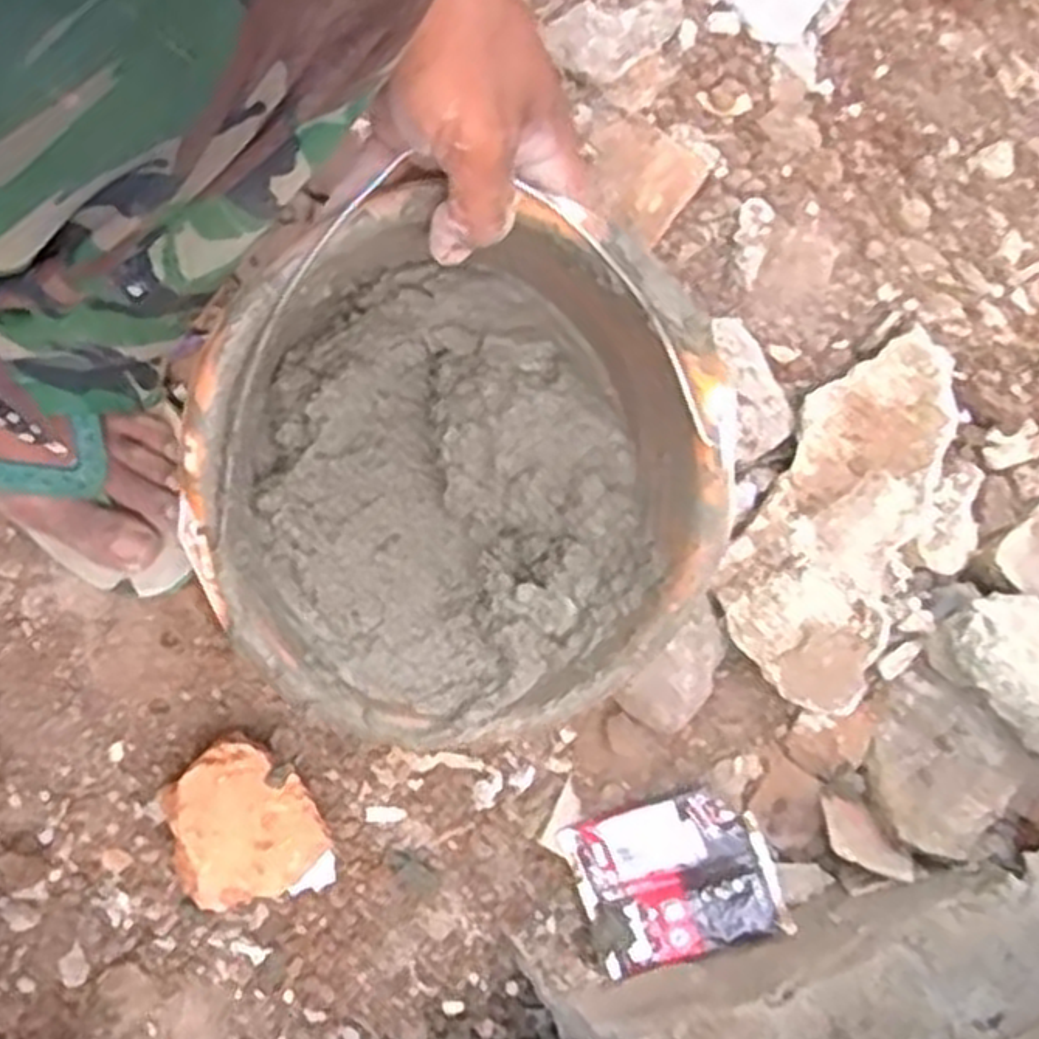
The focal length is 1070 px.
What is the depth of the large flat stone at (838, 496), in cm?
64.5
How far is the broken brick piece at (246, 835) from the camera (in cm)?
60.0
